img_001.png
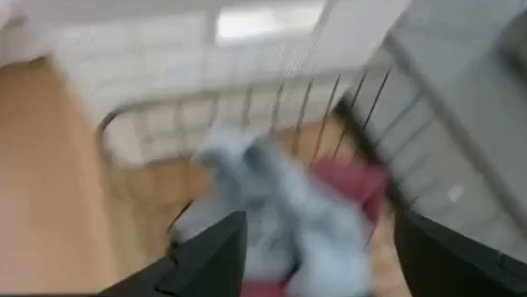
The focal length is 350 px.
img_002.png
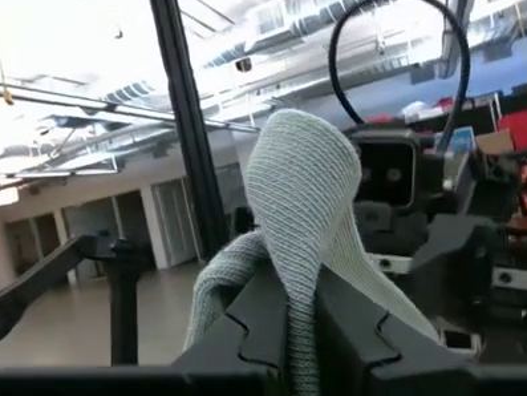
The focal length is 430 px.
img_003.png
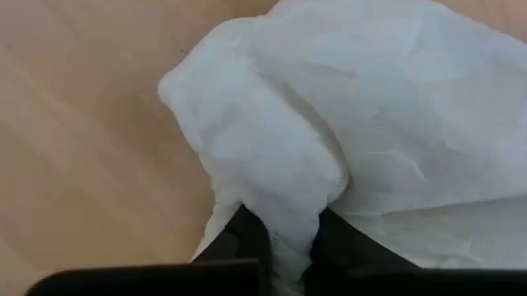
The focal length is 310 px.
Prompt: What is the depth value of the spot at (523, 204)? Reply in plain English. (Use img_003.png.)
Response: Around 10.8 cm.

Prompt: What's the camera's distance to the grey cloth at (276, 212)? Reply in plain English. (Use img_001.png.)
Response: It's 25.0 cm away.

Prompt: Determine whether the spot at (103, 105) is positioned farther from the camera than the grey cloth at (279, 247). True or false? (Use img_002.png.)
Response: True

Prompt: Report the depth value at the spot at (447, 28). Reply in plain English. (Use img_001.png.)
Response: Maybe 211.4 cm.

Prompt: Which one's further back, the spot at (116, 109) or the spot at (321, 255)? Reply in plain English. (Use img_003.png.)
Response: The spot at (116, 109) is the more distant one.

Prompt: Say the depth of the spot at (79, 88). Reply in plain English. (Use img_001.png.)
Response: It's 24.5 cm away.

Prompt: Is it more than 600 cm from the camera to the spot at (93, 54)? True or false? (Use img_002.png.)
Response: False

